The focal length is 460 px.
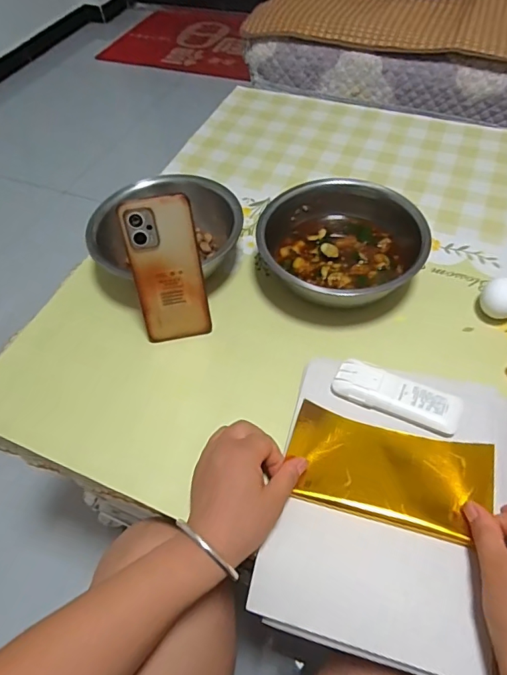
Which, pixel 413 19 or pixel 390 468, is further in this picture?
pixel 413 19

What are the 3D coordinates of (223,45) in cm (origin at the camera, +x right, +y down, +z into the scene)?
(-15.3, -148.4, 232.4)

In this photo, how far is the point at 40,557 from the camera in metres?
1.13

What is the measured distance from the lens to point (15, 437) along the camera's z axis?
0.49 metres

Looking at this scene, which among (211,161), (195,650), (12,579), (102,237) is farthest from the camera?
(12,579)

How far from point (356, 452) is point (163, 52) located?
8.163 feet

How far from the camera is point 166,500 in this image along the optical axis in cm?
48.6

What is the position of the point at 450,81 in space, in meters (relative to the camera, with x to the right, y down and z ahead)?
(0.478, -0.621, 1.111)

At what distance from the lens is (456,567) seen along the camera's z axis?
37.0cm

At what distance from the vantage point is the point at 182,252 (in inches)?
19.76

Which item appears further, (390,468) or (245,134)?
(245,134)

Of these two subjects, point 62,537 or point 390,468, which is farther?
point 62,537

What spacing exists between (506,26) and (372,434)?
1184mm

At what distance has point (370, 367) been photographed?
484 mm

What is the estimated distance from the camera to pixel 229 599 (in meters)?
0.44

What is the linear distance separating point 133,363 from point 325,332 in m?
0.23

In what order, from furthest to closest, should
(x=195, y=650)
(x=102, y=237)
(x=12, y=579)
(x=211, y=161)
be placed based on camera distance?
(x=12, y=579) > (x=211, y=161) > (x=102, y=237) > (x=195, y=650)

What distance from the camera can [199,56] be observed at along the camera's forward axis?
2270 mm

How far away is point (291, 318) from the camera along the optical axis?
56.8 centimetres

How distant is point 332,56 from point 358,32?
8.5 cm

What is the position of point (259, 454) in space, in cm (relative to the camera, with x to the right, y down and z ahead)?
(0.6, 10.3, 40.1)

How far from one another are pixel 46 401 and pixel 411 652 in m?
0.42

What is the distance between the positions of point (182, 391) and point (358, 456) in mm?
214
